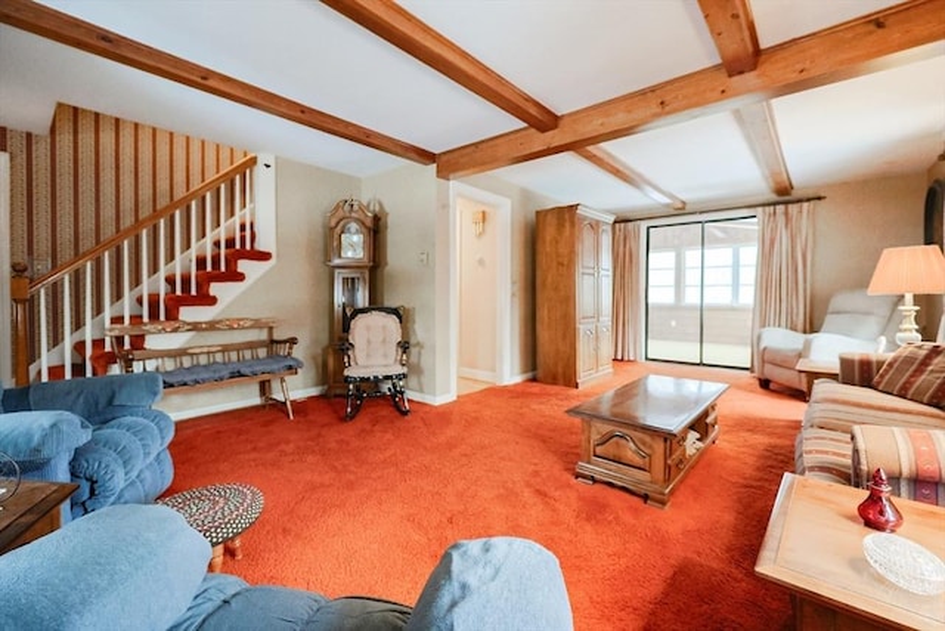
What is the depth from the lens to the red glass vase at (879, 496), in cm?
102.4
